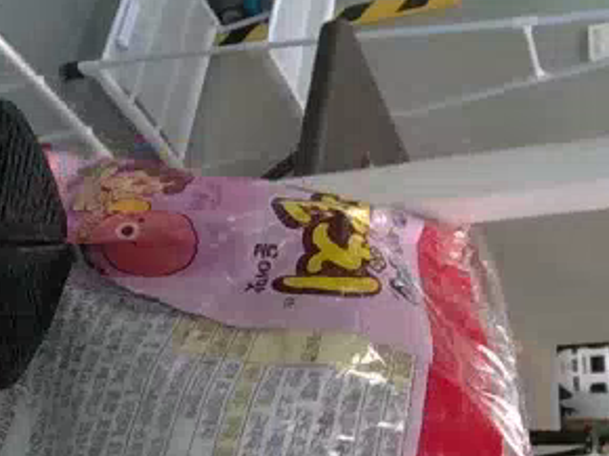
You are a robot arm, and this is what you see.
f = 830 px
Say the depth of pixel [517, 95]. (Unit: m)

1.868 meters.

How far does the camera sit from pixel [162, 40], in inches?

86.7 inches.

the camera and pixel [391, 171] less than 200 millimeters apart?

No.

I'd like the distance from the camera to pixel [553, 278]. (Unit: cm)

219.4 centimeters.

